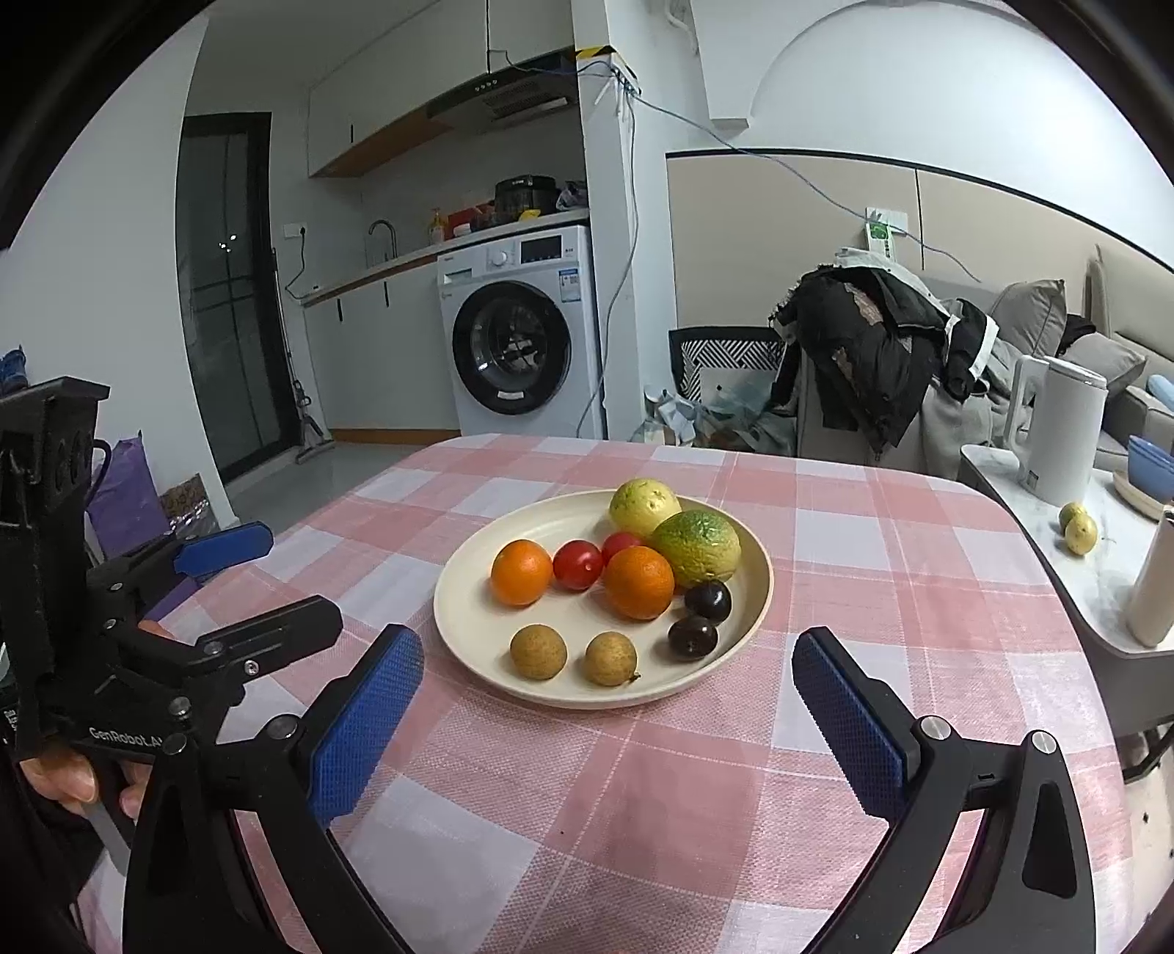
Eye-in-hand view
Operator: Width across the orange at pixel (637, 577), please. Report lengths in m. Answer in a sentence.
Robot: To fit around the orange at pixel (637, 577), the fingers should spread 0.039 m.
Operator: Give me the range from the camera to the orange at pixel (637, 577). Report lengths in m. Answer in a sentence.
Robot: The range from the camera to the orange at pixel (637, 577) is 0.234 m.
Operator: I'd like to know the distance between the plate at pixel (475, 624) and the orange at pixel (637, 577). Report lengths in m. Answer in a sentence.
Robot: The real-world distance between the plate at pixel (475, 624) and the orange at pixel (637, 577) is approximately 0.099 m.
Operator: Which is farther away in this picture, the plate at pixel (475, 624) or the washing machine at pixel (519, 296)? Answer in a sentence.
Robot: Of the plate at pixel (475, 624) and the washing machine at pixel (519, 296), the more distant from the viewpoint is the washing machine.
